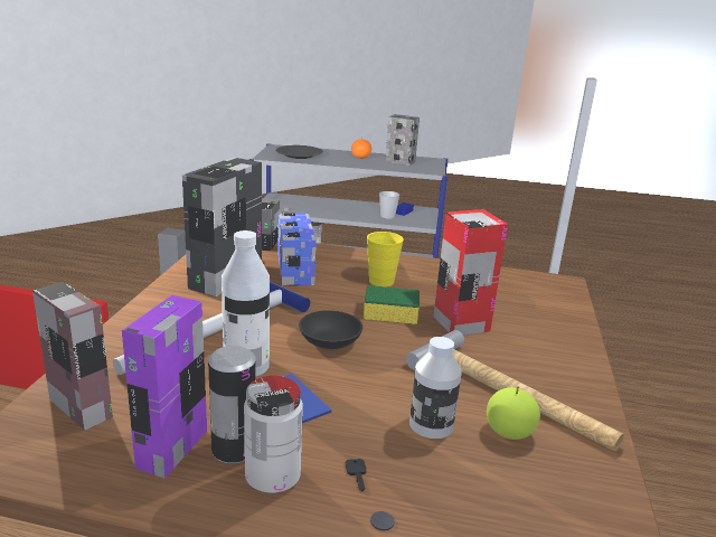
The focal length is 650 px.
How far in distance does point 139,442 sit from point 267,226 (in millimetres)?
681

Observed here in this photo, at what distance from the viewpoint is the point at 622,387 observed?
2.596m

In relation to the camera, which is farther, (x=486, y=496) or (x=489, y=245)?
(x=489, y=245)

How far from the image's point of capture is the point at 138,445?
2.380ft

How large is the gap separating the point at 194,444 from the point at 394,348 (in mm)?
365

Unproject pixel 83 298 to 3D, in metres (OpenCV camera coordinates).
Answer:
(-0.332, 0.036, 0.773)

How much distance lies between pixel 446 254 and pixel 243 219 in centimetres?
37.6

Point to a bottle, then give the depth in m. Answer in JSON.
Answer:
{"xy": [435, 391], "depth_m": 0.802}

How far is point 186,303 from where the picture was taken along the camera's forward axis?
0.730 meters

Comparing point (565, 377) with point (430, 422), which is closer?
point (430, 422)

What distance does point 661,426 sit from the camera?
237.8 cm

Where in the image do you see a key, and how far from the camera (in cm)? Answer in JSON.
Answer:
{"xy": [357, 470], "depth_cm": 76.1}

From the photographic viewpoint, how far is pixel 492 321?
3.718 feet

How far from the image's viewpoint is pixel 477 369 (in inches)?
37.33

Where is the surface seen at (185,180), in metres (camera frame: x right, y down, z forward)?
(-0.293, -0.149, 1.090)

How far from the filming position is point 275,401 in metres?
0.680

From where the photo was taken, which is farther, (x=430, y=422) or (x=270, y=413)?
(x=430, y=422)

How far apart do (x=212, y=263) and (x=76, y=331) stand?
39.9 centimetres

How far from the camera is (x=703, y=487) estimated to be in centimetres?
209.9

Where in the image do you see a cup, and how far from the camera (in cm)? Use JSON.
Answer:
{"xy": [383, 256], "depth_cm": 120.1}

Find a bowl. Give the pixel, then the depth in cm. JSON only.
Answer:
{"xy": [330, 329], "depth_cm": 106.1}
